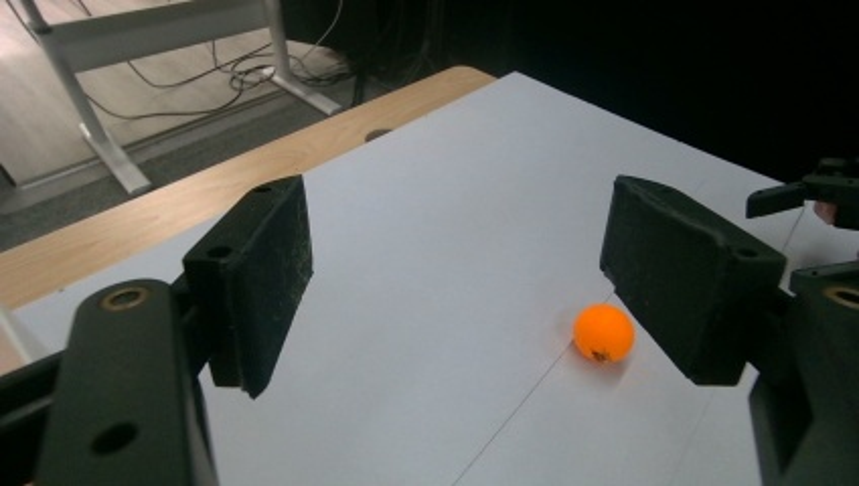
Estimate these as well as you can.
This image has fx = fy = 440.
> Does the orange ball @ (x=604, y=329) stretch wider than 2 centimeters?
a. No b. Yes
b
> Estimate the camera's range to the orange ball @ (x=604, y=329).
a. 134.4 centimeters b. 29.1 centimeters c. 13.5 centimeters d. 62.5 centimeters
b
